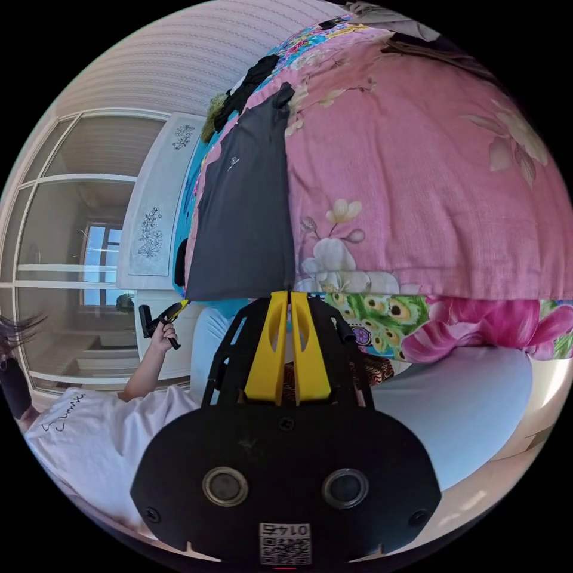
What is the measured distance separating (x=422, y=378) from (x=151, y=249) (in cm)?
155.6

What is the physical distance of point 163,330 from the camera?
46.3cm

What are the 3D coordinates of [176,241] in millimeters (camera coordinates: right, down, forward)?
(-839, -386, 1086)

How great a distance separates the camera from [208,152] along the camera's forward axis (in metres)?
0.710

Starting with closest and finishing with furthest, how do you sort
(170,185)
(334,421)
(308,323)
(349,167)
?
(334,421) < (308,323) < (349,167) < (170,185)

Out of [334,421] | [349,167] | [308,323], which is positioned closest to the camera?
[334,421]

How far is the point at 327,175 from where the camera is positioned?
0.165 m

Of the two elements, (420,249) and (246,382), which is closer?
(246,382)

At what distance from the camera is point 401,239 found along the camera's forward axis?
0.394 feet

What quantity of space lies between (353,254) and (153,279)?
1424 millimetres

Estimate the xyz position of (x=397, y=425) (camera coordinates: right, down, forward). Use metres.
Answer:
(0.038, 0.046, 0.039)

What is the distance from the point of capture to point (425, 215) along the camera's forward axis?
0.099 metres

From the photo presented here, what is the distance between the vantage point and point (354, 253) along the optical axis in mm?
155

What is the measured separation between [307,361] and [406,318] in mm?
133

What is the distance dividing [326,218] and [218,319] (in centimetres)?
49.2

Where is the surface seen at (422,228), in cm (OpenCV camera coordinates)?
(11.0, -5.2, 10.4)

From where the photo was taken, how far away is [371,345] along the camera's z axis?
197mm

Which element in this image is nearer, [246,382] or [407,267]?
[246,382]

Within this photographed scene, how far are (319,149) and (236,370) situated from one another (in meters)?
0.253

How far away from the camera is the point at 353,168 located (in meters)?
0.144

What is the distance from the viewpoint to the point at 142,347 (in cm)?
115.8

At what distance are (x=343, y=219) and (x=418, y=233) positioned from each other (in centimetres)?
7.5

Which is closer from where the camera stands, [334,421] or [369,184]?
[334,421]
